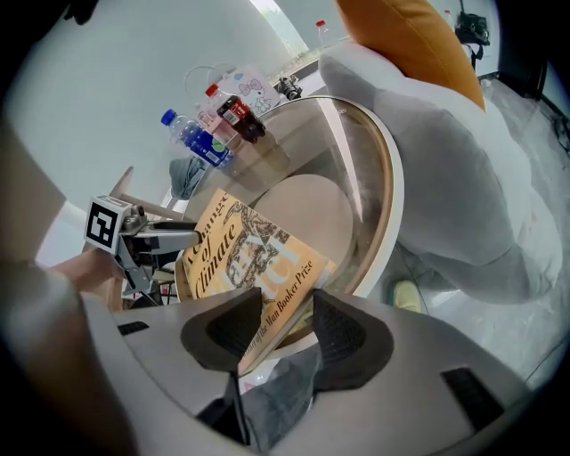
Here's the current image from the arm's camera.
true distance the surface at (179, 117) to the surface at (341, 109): 35.1 cm
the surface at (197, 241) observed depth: 19.3 cm
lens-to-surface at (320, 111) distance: 22.5 cm
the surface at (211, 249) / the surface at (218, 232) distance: 2.7 cm
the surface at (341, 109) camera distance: 18.6 cm
